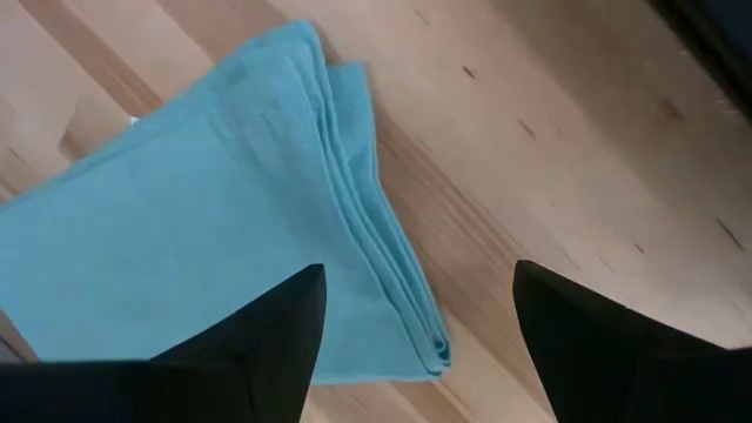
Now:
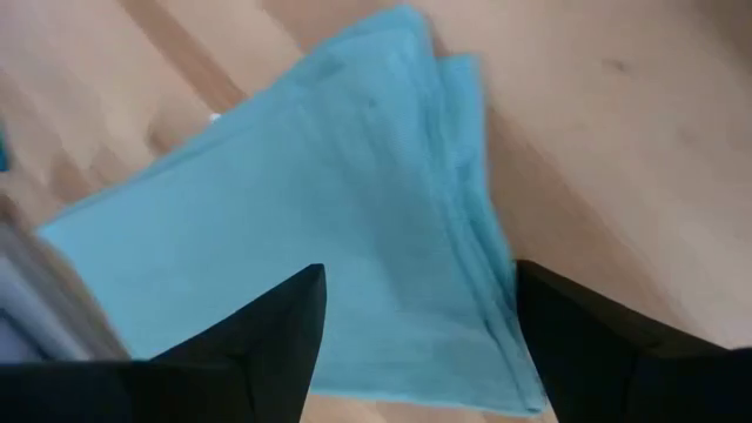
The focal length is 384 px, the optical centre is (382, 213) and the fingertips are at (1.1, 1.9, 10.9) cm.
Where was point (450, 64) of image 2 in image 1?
[342, 71]
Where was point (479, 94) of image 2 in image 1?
[368, 96]
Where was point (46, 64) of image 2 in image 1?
out of view
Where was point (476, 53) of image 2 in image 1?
[362, 61]
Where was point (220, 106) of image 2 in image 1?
[138, 110]
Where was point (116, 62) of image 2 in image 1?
[26, 68]
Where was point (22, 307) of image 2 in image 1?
out of view
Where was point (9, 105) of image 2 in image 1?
out of view
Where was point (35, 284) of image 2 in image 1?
out of view
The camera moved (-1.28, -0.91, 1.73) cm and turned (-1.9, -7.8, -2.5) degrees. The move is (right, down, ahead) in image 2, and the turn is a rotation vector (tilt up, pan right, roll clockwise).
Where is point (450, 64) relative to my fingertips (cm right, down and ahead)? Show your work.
Same point in image 1: (342, 71)
Lens distortion: small
Without the rotation = (342, 71) rotated by (1.9, 7.8, 2.5) degrees = (401, 56)
Disparity in x = 401 - 450 = -49 px
Pixels from centre = 401 - 382 = 19 px
Depth = (focal length * move right - pixels from centre * move ahead) / disparity = (384 * (-1.28) - 19 * 1.73) / (-49) = (-491.52 - 32.87) / (-49) = -524.39 / (-49) = 10.7 cm
Right of the camera = (x - centre x) * depth / focal length = (450 - 382) * 10.7 / 384 = 1.9 cm
Down from the camera = (y - centre y) * depth / focal length = (64 - 213) * 10.7 / 384 = -4.2 cm
Offset = (right, down, depth) - fingertips = (1.9, -4.2, 10.7) - (1.1, 1.9, 10.9) = (0.8, -6.1, -0.2) cm
If I closed now, would that point be between the fingertips? no
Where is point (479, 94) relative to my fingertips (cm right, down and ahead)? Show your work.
Same point in image 1: (368, 96)
Lens distortion: small
Without the rotation = (368, 96) rotated by (1.9, 7.8, 2.5) degrees = (426, 82)
Disparity in x = 426 - 479 = -53 px
Pixels from centre = 426 - 382 = 44 px
Depth = (focal length * move right - pixels from centre * move ahead) / disparity = (384 * (-1.28) - 44 * 1.73) / (-53) = (-491.52 - 76.12) / (-53) = -567.64 / (-53) = 10.7 cm
Right of the camera = (x - centre x) * depth / focal length = (479 - 382) * 10.7 / 384 = 2.7 cm
Down from the camera = (y - centre y) * depth / focal length = (94 - 213) * 10.7 / 384 = -3.3 cm
Offset = (right, down, depth) - fingertips = (2.7, -3.3, 10.7) - (1.1, 1.9, 10.9) = (1.6, -5.2, -0.2) cm
If I closed now, would that point be between the fingertips? no
